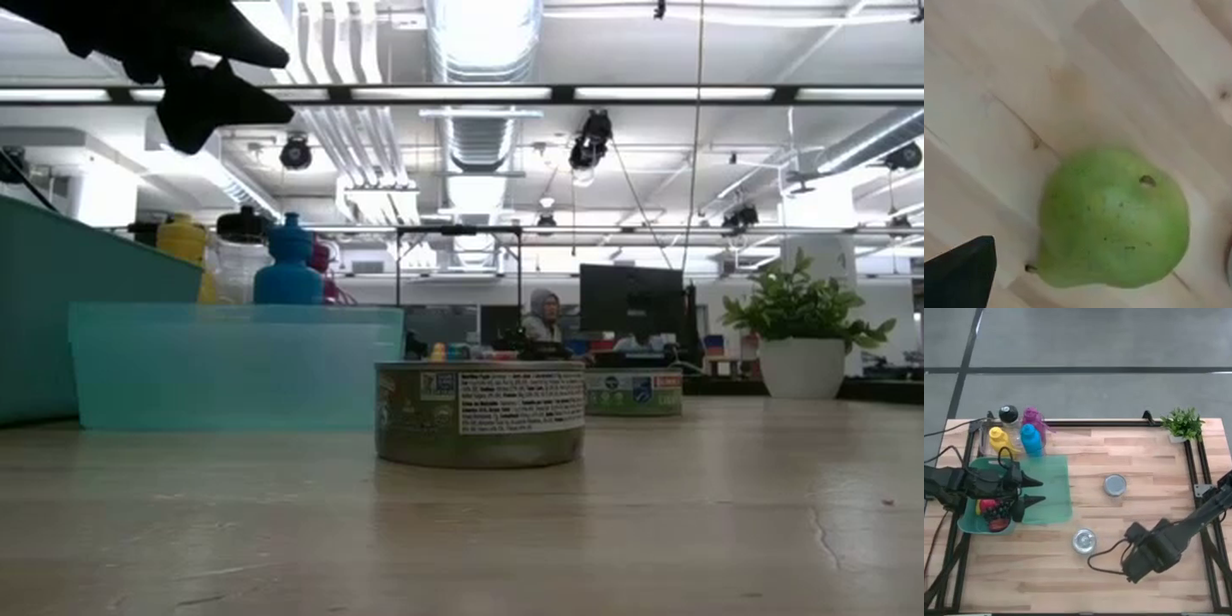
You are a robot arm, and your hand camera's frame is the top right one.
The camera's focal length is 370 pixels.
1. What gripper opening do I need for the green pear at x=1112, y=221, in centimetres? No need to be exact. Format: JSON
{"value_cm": 8}
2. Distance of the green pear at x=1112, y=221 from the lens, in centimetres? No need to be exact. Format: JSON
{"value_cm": 17}
